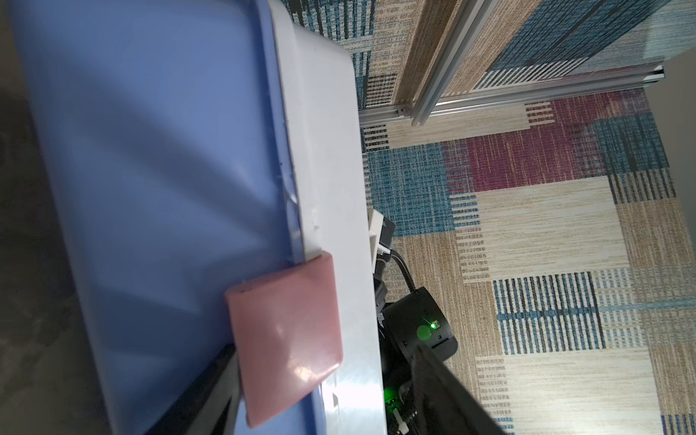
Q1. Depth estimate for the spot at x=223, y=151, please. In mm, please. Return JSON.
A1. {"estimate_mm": 80}

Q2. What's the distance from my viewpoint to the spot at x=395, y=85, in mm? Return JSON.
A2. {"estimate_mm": 587}

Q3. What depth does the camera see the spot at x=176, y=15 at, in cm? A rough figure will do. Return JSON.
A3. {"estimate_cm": 7}

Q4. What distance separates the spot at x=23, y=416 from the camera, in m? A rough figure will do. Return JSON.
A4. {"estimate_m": 0.12}

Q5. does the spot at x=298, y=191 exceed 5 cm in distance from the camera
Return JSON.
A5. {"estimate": true}

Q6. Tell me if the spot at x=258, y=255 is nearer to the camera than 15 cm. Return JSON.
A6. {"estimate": true}

